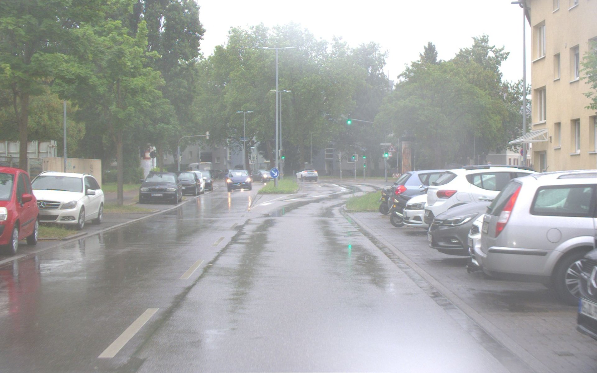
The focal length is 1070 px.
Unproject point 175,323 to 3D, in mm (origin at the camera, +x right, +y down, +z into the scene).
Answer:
(-1195, 1383, 10544)

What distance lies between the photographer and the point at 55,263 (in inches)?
1049

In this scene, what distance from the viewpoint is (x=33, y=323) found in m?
10.6

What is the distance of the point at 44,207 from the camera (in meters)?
21.6

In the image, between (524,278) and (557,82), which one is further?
(557,82)

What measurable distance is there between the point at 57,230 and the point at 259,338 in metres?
15.8

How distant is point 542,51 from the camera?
4497 cm

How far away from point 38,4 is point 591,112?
68.9 feet

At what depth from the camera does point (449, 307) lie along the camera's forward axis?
1180 centimetres

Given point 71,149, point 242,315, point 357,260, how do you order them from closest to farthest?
1. point 242,315
2. point 357,260
3. point 71,149

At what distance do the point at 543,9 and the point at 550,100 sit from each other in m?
3.82

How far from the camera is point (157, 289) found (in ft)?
43.4

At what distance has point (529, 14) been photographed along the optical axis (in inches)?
1796

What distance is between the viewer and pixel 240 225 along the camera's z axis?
27.5 m

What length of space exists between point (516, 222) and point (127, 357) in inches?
203

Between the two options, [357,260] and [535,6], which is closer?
[357,260]

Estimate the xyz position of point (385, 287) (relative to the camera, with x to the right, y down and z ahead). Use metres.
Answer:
(1.13, 1.33, 13.54)

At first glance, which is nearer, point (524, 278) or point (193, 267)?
point (524, 278)

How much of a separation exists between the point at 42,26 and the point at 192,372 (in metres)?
17.2

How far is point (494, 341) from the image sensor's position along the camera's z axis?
959cm

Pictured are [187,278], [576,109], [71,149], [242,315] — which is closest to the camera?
[242,315]

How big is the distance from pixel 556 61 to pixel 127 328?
3520 cm

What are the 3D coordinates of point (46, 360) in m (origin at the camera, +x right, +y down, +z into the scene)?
(-2.01, 1.42, 8.59)
